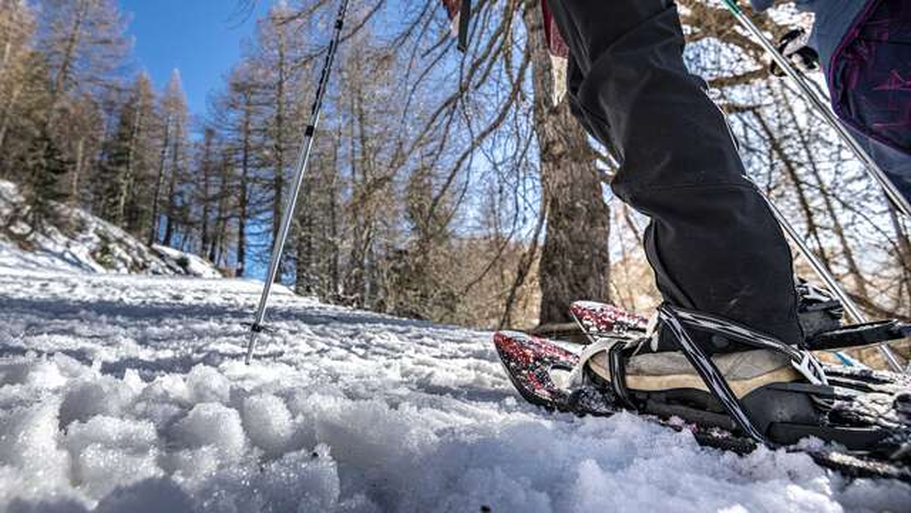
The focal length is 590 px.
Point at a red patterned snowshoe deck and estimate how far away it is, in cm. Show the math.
Location: (535, 366)
Endpoints: (503, 332), (568, 405)
Apparent size = √((568 - 503)² + (405 - 332)²) = 98 px
True size ≈ 12.9 cm
Distance = focal length · true size / apparent size = 590 · 12.9 / 98 = 77.7 cm
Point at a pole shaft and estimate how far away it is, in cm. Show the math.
Location: (831, 282)
Endpoints: (766, 198), (901, 372)
Apparent size = √((901 - 766)² + (372 - 198)²) = 220 px
True size ≈ 40.3 cm
Distance = focal length · true size / apparent size = 590 · 40.3 / 220 = 108.1 cm
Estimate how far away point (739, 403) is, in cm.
53.6
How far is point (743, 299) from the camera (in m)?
0.55
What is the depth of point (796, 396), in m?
0.53
